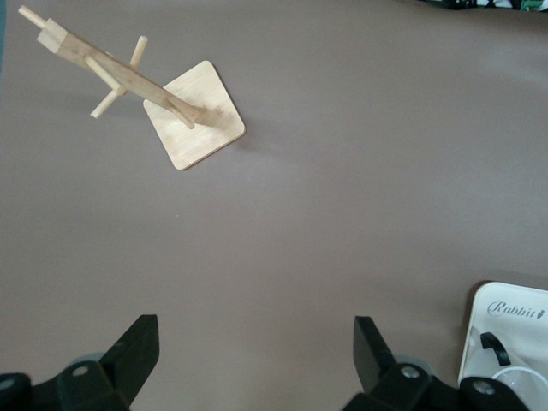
[request] Work out whether the point at [446, 74] or the point at [17, 260] is the more distant one.
[reply] The point at [17, 260].
[request] Work out whether the point at [451, 20] or the point at [32, 28] is the more distant one.
[reply] The point at [32, 28].
[request] Find the distance between the point at [100, 236] and the camera. Use m. A rough figure will do.
[reply] 0.70 m.
[request] Guess how far the point at [51, 90] is from the lens. Use m. A rough figure will do.
[reply] 0.70 m.
[request] Find the depth of the point at [210, 100]. Use m. A rough figure will do.
[reply] 0.64 m.
[request] Compute the norm of the vector from the point at [100, 236] to the point at [32, 28]. Use m. A rough figure will do.
[reply] 0.47 m.
